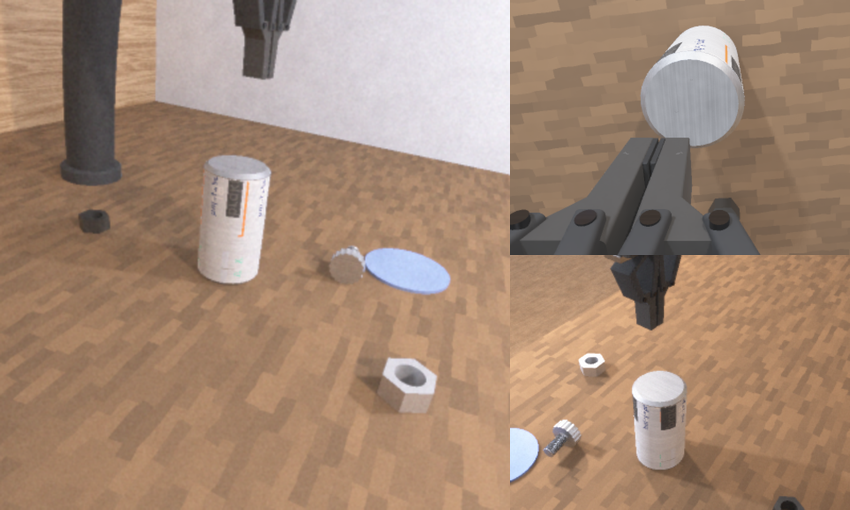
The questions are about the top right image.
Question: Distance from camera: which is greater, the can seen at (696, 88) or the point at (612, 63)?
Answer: the point at (612, 63)

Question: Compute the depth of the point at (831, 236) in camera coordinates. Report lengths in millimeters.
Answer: 377 millimeters

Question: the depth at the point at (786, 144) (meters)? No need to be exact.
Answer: 0.33 meters

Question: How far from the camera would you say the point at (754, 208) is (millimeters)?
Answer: 373 millimeters

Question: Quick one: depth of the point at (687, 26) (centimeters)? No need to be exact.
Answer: 29 centimeters

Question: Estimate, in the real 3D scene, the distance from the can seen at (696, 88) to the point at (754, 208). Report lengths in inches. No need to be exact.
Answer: 9 inches

